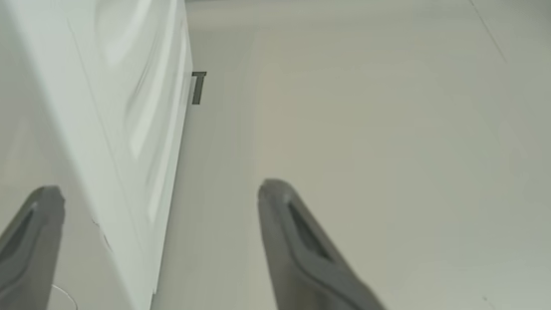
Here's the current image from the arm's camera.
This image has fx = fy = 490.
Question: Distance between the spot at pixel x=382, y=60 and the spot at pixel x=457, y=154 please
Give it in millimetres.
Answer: Around 202 mm.

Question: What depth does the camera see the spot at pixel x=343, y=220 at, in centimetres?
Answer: I'd say 58.3 cm.

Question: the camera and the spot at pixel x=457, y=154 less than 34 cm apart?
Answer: No.

